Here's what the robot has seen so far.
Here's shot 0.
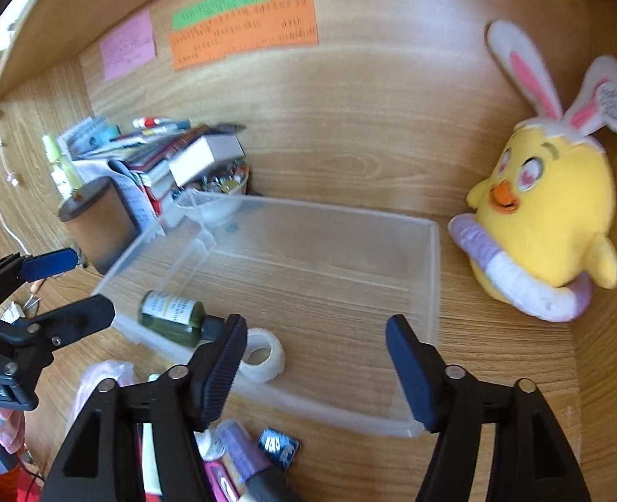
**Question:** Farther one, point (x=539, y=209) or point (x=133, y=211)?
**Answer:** point (x=133, y=211)

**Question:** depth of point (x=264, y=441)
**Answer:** about 0.152 m

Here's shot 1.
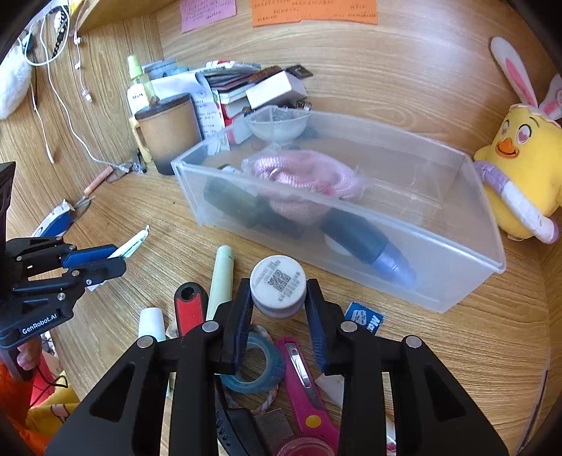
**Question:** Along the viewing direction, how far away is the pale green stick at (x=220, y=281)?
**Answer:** about 0.149 m

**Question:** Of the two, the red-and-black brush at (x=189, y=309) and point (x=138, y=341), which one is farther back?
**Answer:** the red-and-black brush at (x=189, y=309)

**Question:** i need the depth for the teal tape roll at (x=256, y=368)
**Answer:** about 0.124 m

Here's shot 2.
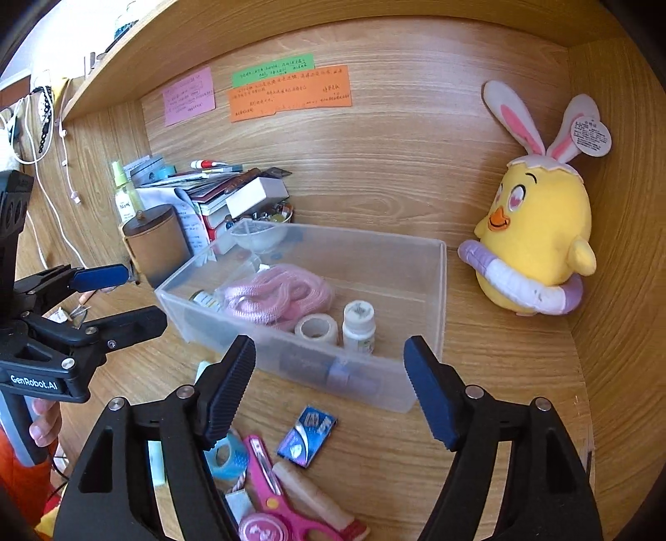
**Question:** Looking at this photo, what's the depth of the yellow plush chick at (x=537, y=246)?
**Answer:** about 0.177 m

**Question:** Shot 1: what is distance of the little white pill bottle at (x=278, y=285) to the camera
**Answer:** about 0.098 m

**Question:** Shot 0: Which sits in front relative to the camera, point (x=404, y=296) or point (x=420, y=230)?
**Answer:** point (x=420, y=230)

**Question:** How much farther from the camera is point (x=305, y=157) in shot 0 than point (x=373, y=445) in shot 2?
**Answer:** 0.163 m

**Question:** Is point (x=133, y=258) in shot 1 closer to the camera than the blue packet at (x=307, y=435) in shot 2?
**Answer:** no

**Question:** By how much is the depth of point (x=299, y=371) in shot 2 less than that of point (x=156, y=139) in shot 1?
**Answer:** 0.060 m

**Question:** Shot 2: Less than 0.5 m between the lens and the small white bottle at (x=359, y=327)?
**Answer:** yes

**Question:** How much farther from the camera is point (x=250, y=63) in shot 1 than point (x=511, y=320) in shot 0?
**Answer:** 0.089 m

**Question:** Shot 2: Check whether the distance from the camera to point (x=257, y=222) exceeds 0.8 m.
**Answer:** no

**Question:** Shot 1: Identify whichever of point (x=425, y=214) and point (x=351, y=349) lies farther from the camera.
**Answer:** point (x=425, y=214)

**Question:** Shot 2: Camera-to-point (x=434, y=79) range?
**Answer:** about 0.237 m

